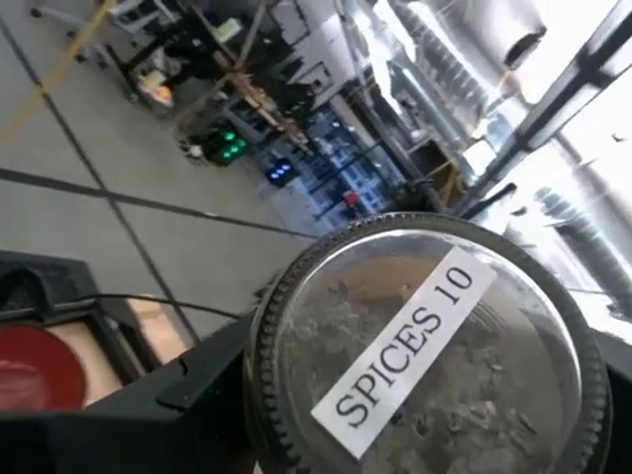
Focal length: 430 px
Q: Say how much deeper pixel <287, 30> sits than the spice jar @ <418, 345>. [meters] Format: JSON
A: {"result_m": 4.29}
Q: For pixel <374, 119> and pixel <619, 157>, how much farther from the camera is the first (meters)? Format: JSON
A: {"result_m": 1.57}
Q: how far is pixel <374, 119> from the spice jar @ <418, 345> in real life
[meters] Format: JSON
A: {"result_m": 4.96}
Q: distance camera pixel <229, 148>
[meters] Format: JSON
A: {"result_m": 4.54}
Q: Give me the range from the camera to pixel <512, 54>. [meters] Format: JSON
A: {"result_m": 3.42}
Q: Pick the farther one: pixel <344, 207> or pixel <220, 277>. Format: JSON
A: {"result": "pixel <344, 207>"}
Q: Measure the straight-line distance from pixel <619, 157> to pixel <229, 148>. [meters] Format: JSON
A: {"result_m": 3.59}
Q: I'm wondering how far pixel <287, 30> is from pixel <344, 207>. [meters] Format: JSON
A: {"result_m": 1.93}
